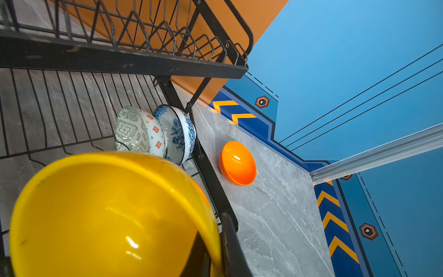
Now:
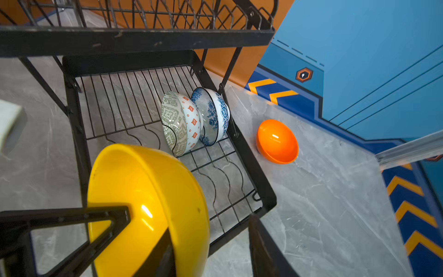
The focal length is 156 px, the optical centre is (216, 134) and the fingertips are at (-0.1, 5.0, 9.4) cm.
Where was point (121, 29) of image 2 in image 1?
[78, 44]
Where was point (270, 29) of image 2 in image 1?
[244, 66]
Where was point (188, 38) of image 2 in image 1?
[165, 65]
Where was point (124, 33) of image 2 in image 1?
[82, 49]
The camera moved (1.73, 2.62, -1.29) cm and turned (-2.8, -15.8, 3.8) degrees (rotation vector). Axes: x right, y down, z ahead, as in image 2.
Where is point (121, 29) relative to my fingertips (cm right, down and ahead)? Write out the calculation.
Match in image 1: (78, 44)
Lens distortion: small
With the camera's turn undone = (78, 44) rotated by (2.8, 15.8, -3.8) degrees = (134, 57)
Disparity in y = 57 - 29 = 28 px
Pixels from centre = 57 - 134 = -77 px
Depth = (focal length · move down - pixels from centre · move ahead) / disparity = (156 · 2.62 - (-77) · (-1.29)) / 28 = (408.72 - 99.33) / 28 = 309.39 / 28 = 11.0 cm
Right of the camera ≈ -6.7 cm
Down from the camera ≈ -6.9 cm
From the fingertips = (right, down, depth) - fingertips = (-6.7, -6.9, 11.0) - (-0.1, 5.0, 9.4) = (-6.6, -11.9, 1.6) cm
Between the fingers? no
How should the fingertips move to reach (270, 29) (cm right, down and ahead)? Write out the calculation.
Match in image 1: (244, 66)
Lens distortion: small
With the camera's turn undone = (244, 66) rotated by (2.8, 15.8, -3.8) degrees = (288, 46)
Disparity in x = 288 - 270 = 18 px
Pixels from centre = 288 - 216 = 72 px
Depth = (focal length · move right - pixels from centre · move ahead) / disparity = (156 · 1.73 - 72 · (-1.29)) / 18 = (269.88 - (-92.88)) / 18 = 362.76 / 18 = 20.2 cm
Right of the camera ≈ 7.0 cm
Down from the camera ≈ -12.7 cm
From the fingertips = (right, down, depth) - fingertips = (7.0, -12.7, 20.2) - (-0.1, 5.0, 9.4) = (7.1, -17.7, 10.8) cm
Between the fingers? no
